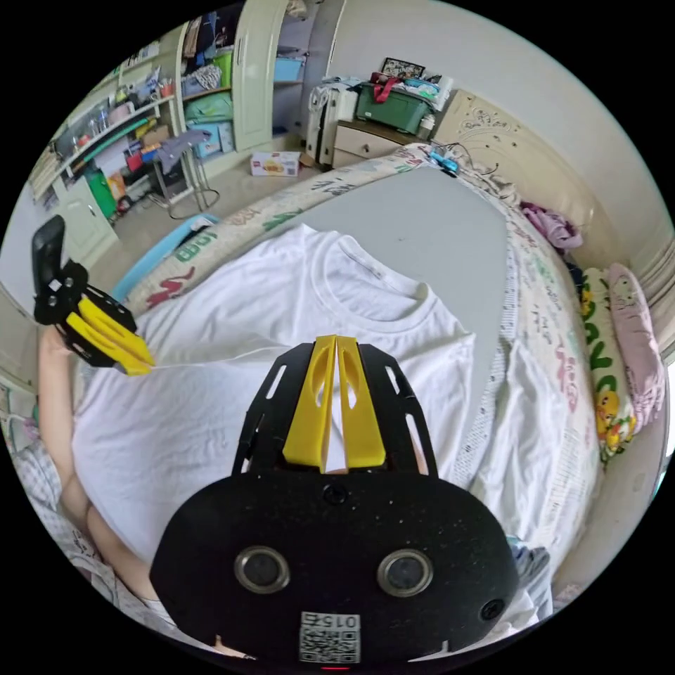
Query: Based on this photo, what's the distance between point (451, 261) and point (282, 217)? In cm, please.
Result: 35.9
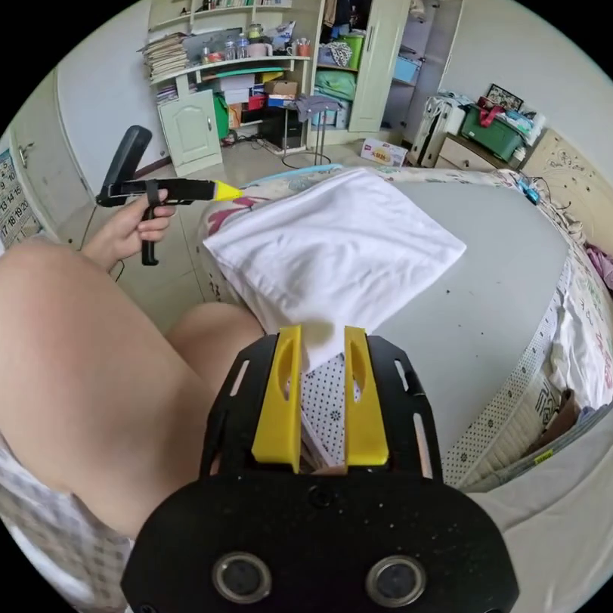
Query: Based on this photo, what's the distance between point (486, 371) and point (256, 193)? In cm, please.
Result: 53.4
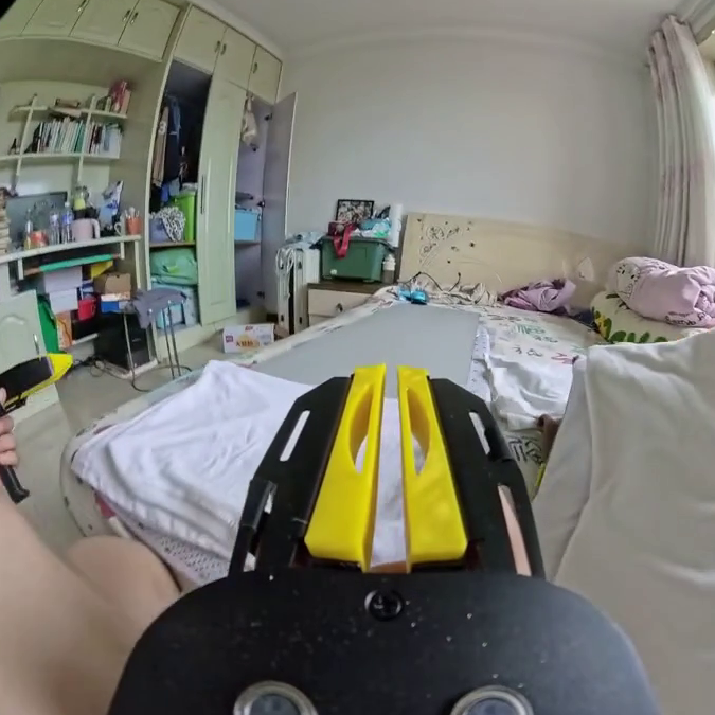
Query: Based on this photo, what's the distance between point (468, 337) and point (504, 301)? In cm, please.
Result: 116.6
